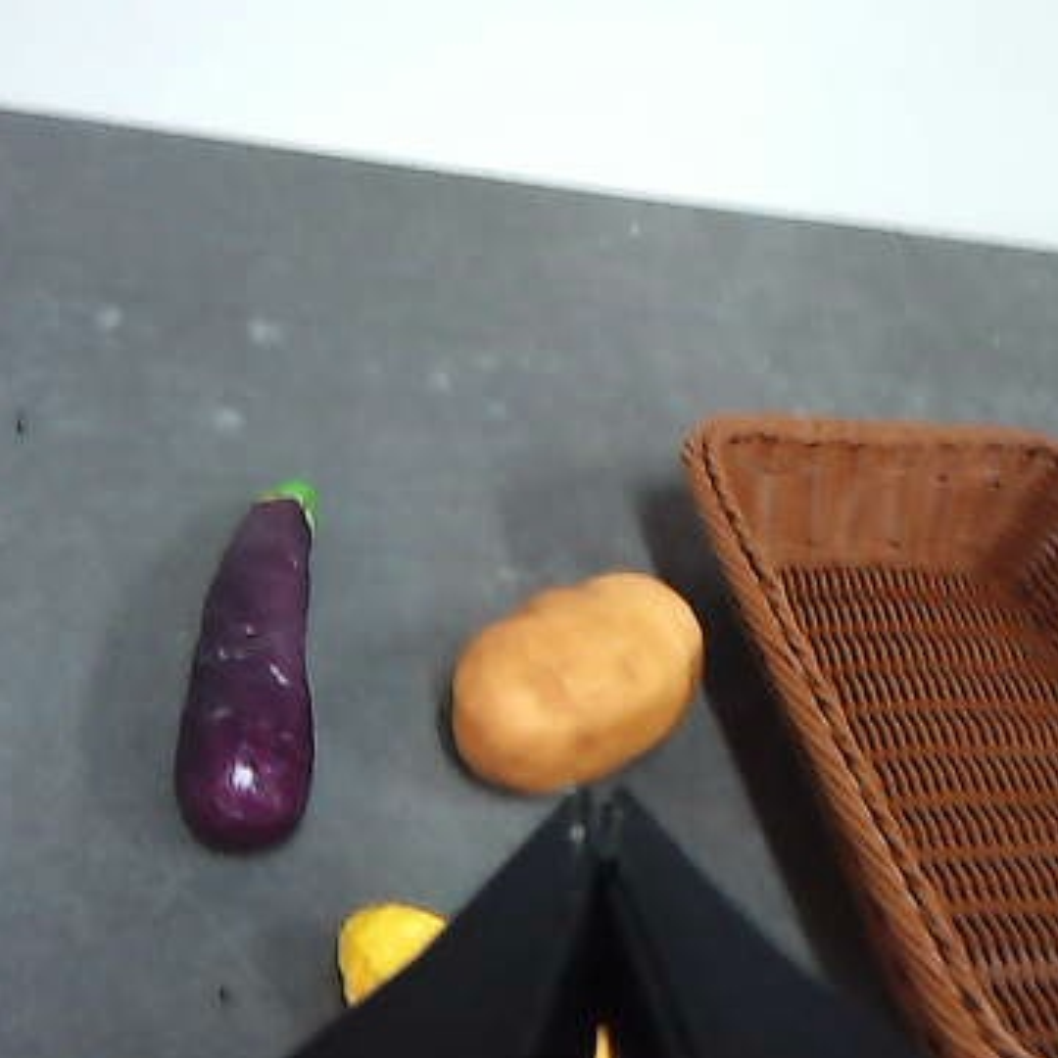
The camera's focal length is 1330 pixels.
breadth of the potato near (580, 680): 60 millimeters
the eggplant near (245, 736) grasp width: 33 millimeters
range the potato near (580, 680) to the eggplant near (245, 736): 100 millimeters
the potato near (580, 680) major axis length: 90 millimeters
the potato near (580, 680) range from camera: 409 millimeters
